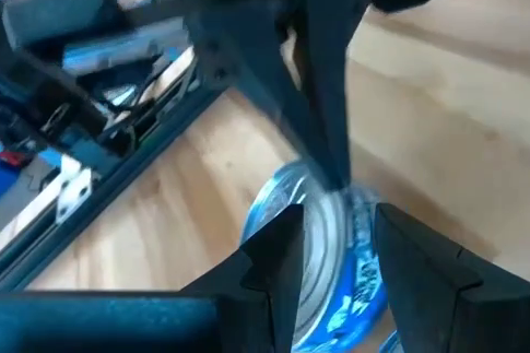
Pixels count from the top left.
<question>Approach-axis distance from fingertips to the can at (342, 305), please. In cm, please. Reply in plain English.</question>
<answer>Ignoring sideways offset, the can at (342, 305) is ahead of the fingertips along the tool axis by 0.9cm.</answer>
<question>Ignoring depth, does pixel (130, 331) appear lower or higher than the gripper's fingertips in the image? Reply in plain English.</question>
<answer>Pixel (130, 331) is lower in the image.</answer>
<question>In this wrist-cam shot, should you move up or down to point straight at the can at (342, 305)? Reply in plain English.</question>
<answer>In the wrist camera image, pointing straight at the can at (342, 305) requires the gripper to move down.</answer>
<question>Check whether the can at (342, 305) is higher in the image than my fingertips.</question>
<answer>No.</answer>
